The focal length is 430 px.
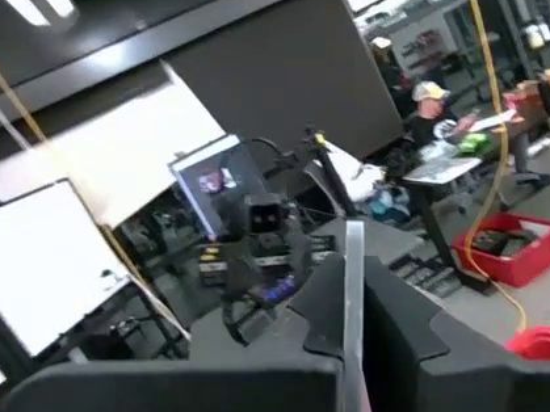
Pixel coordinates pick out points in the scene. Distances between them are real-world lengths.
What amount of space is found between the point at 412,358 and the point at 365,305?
0.074ft

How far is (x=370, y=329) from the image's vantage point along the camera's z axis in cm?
8.0

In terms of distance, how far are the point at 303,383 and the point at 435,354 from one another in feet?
0.10

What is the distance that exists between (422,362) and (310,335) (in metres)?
0.02

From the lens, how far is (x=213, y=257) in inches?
21.12

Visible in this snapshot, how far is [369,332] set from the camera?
0.263 ft

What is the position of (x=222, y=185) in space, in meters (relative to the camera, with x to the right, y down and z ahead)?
(-0.156, -0.062, 1.312)

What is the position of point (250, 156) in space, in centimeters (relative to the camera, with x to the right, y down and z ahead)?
(-6.9, -14.2, 123.4)

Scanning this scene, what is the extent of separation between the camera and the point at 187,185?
1391 mm

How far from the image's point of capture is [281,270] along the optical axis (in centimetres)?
54.1

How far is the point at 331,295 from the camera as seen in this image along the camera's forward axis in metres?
0.08

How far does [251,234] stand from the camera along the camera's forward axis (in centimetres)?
56.7

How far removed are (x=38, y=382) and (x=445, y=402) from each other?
42 mm

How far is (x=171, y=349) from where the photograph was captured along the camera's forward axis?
335.5 cm

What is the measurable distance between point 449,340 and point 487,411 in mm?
23

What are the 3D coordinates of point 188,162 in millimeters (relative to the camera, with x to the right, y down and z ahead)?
(-269, -139, 1367)

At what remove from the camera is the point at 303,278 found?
49.7cm
